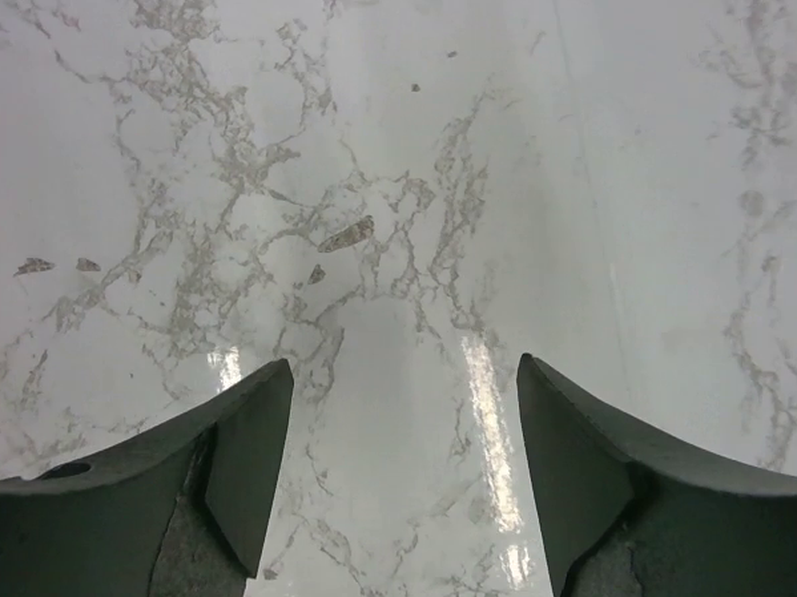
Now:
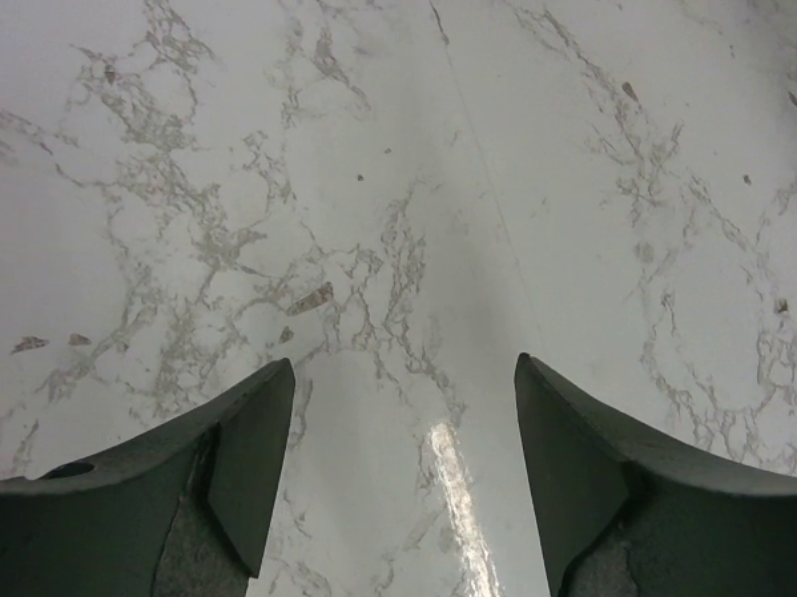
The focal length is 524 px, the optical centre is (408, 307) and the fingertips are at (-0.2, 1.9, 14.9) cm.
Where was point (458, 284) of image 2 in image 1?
[522, 227]
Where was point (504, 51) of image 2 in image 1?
out of view
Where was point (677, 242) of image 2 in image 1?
[796, 193]
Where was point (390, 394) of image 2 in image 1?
[430, 350]
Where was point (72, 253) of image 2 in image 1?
[77, 163]
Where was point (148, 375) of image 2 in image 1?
[162, 310]
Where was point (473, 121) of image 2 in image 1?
[562, 20]
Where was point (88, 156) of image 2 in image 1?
[92, 42]
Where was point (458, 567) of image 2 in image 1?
[487, 538]
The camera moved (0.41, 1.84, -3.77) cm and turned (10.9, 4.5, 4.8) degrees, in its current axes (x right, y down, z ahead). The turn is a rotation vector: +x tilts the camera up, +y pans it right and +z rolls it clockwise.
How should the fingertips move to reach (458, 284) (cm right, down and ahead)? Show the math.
Match in image 1: (522, 227)
Lens distortion: small
Corrected for the turn = (522, 227) rotated by (-10.9, -4.5, -4.8) degrees = (476, 320)
Parallax in y = 320 - 284 = 36 px
Pixels from centre = 320 - 307 = 13 px
Depth = (focal length * move down - pixels from centre * move ahead) / parallax = (524 * 1.84 - 13 * (-3.77)) / 36 = (964.16 - (-49.01)) / 36 = 1013.17 / 36 = 28.1 cm
Right of the camera = (x - centre x) * depth / focal length = (458 - 408) * 28.1 / 524 = 2.7 cm
Down from the camera = (y - centre y) * depth / focal length = (284 - 307) * 28.1 / 524 = -1.2 cm
From the fingertips = (right, down, depth) - fingertips = (2.7, -1.2, 28.1) - (-0.2, 1.9, 14.9) = (2.9, -3.1, 13.2) cm
Between the fingers? no
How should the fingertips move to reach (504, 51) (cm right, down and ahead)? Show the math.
Match in image 1: out of view, so can't triangulate
Depth: about 31.3 cm
Right of the camera: about 5.8 cm
Down from the camera: about -15.5 cm
From the fingertips = (right, down, depth) - fingertips = (5.8, -15.5, 31.3) - (-0.2, 1.9, 14.9) = (6.0, -17.4, 16.4) cm
Between the fingers? no
